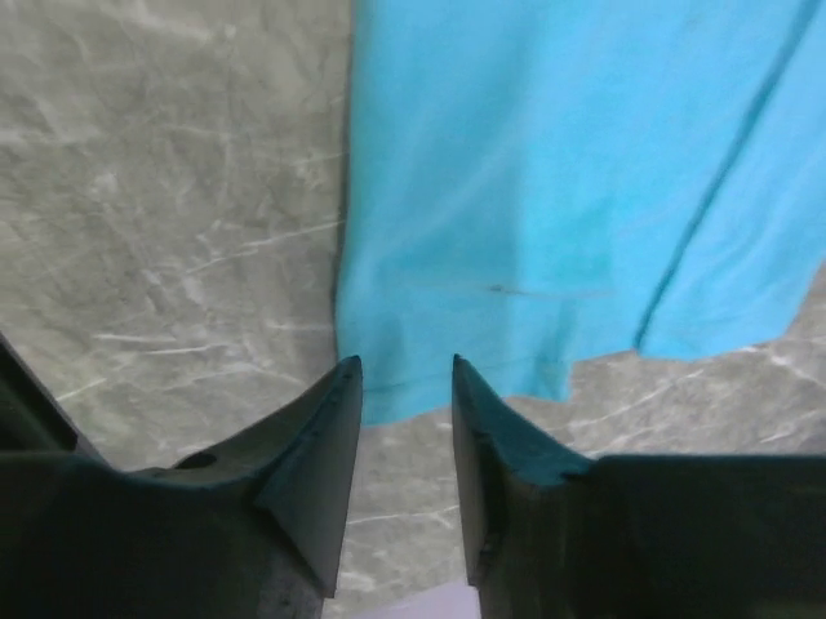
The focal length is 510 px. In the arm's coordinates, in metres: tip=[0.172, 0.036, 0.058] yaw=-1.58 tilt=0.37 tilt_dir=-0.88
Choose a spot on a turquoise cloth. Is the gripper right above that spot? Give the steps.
Turquoise cloth: pixel (589, 177)
Spot straight below the gripper: (372, 282)
Gap right in the picture ≈ 0.082 m
Gap up in the picture ≈ 0.031 m
Picture right, in the arm's axes = (cos(yaw), sin(yaw)) = (cos(-1.58), sin(-1.58)) = (-0.009, -1.000)
Picture up, in the arm's axes = (-sin(yaw), cos(yaw)) = (1.000, -0.009)
Move = gap right * picture right + gap up * picture up = 0.082 * (-0.009, -1.000) + 0.031 * (1.000, -0.009) = (0.030, -0.082) m
New position = tip + move = (0.172, 0.036) + (0.030, -0.082) = (0.202, -0.046) m
Length of the move = sqrt(0.030^2 + (-0.082)^2) = 0.087 m
Lined up (within 0.02 m)? 0.087 >= 0.02, so no
